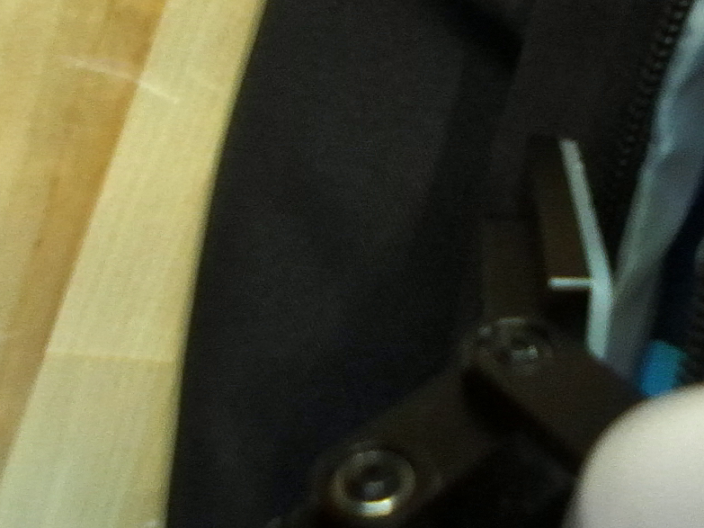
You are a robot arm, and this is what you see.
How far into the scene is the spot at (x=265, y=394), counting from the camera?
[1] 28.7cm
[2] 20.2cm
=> 2
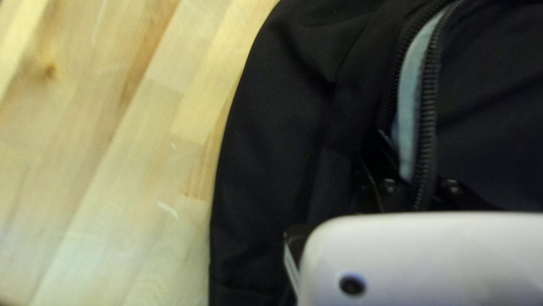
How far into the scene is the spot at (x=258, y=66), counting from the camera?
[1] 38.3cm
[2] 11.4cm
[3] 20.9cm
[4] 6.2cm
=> 3
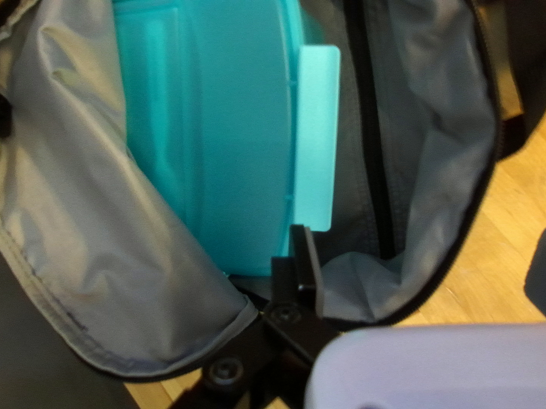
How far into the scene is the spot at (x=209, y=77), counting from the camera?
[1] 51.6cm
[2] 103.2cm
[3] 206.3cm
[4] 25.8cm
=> 4
